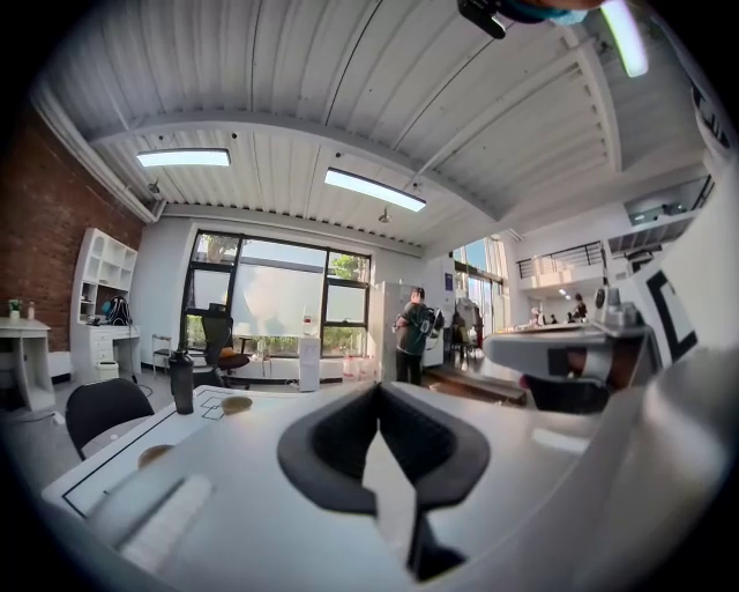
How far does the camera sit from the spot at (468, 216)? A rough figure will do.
Close to 2.6 m.
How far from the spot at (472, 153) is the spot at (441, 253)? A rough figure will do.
That's roughly 2.2 m.
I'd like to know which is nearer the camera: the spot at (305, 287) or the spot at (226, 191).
The spot at (226, 191) is in front.
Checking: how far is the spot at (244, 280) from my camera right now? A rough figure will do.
Roughly 2.6 m from the viewpoint.
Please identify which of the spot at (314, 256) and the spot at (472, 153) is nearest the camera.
The spot at (472, 153), I think.
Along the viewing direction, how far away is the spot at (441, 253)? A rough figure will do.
Close to 3.4 m.
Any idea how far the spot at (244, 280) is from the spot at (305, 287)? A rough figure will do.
Looks like 1.1 m.
